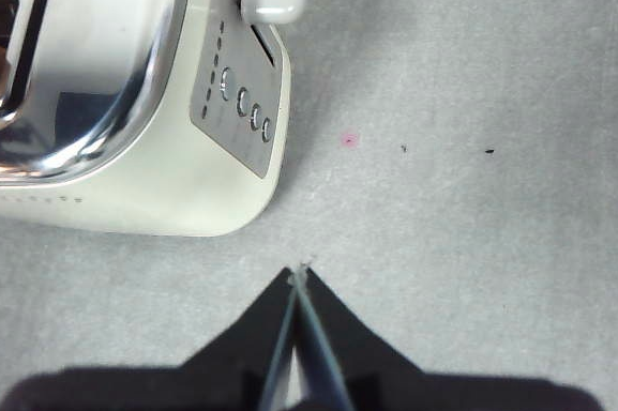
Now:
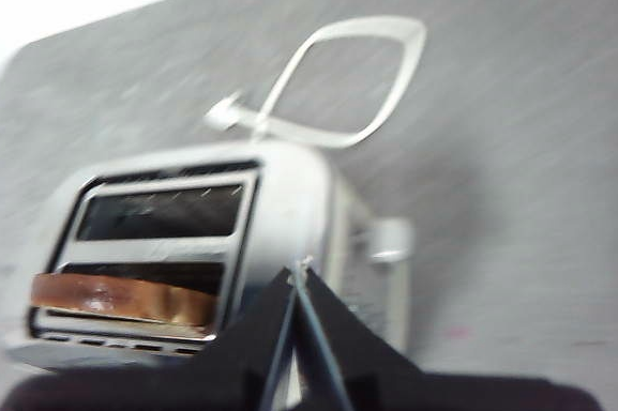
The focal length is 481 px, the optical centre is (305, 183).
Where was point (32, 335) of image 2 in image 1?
out of view
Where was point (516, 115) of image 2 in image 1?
out of view
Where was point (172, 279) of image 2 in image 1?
out of view
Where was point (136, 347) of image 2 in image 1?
out of view
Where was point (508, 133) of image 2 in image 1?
out of view
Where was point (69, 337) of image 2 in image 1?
out of view
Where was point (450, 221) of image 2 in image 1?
[348, 13]
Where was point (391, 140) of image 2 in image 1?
out of view
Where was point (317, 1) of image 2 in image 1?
out of view
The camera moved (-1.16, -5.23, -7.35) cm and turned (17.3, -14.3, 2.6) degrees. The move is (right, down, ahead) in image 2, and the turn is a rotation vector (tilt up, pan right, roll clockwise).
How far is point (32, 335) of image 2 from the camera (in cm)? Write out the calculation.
In image 1: out of view, so can't triangulate
Depth by eye: about 31.4 cm
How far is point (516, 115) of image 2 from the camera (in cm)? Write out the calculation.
In image 1: out of view, so can't triangulate
Depth by eye: about 44.7 cm
